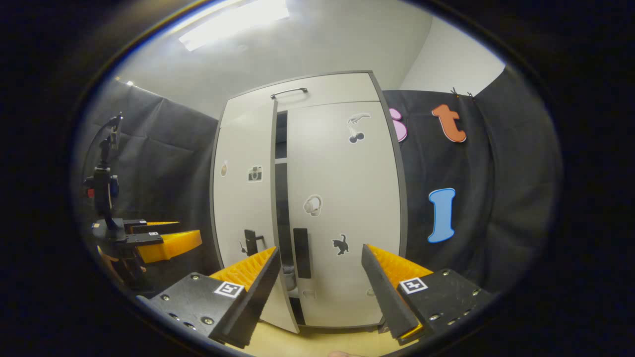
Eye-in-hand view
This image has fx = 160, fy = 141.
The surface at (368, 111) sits 37 centimeters from the camera.
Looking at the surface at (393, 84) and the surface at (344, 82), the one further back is the surface at (393, 84).
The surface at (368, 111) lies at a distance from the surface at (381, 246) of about 38 centimeters.
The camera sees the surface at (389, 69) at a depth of 149 centimeters.
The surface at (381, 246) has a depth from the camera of 31 centimeters.
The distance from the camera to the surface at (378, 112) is 36 centimeters.
